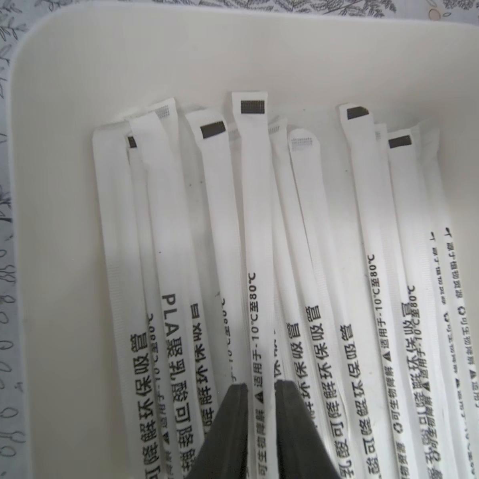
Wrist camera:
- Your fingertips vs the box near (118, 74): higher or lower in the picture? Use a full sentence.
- The fingertips are lower in the picture.
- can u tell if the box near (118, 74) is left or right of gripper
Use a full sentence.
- To bring the tool in line with the box near (118, 74), nudge it left.
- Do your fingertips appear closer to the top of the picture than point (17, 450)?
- Yes.
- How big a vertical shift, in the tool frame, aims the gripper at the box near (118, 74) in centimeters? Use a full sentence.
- The vertical component of the box near (118, 74)'s offset from the gripper axis, in the wrist image, is 9.4 cm up.
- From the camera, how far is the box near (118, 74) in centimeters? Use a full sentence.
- Relative to the camera, the box near (118, 74) sits at a depth of 9.7 cm.
